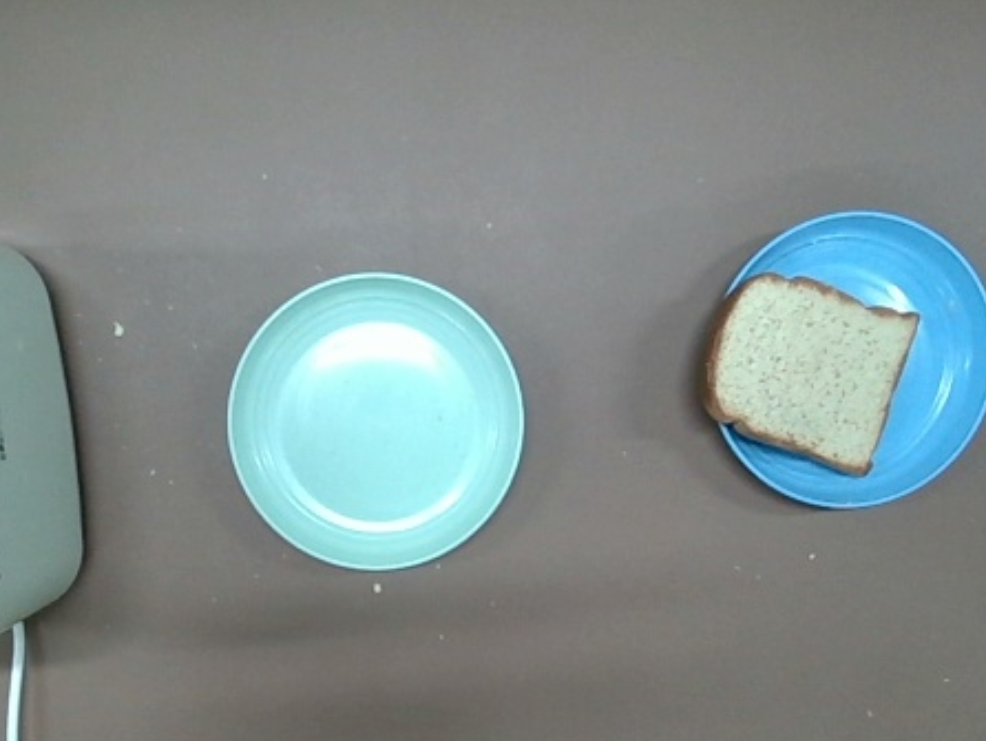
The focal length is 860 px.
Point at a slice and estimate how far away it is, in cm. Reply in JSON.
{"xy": [805, 363], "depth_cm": 55.7}
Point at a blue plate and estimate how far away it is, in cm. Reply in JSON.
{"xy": [883, 259], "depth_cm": 57.7}
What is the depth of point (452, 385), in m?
0.583
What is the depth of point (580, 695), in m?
0.623
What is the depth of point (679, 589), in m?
0.613
